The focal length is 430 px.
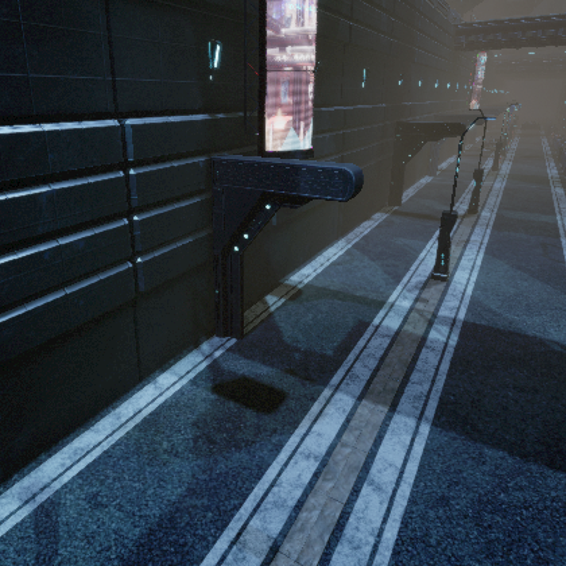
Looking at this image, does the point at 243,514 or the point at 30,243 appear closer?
the point at 30,243

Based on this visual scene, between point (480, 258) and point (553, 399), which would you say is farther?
point (480, 258)

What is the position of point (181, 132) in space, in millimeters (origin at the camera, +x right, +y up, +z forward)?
(-2247, 3322, 8995)

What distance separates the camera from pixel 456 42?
120ft

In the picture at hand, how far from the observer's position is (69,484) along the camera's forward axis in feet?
24.6

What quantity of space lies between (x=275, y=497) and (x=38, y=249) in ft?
18.5

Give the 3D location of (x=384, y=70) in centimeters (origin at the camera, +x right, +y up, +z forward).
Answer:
(517, 1097, 2173)

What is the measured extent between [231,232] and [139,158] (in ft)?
10.4

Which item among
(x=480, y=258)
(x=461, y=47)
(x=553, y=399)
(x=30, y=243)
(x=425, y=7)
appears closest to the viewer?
(x=30, y=243)

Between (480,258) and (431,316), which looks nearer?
(431,316)

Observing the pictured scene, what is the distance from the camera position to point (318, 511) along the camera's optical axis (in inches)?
292

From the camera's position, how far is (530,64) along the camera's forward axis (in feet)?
245

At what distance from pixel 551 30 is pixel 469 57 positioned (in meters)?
13.9

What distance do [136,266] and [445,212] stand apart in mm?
11001

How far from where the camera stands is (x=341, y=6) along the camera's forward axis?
15.0 m

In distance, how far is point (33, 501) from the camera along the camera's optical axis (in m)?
7.15

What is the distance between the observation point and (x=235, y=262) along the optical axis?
438 inches

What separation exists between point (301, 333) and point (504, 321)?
608 cm

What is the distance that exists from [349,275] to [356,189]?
774 cm

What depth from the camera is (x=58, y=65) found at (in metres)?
6.34

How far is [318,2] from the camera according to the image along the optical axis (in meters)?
13.4

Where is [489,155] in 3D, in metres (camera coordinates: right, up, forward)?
(22.76, 14.44, 49.31)

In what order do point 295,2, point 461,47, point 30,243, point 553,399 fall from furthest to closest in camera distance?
point 461,47 > point 295,2 > point 553,399 > point 30,243
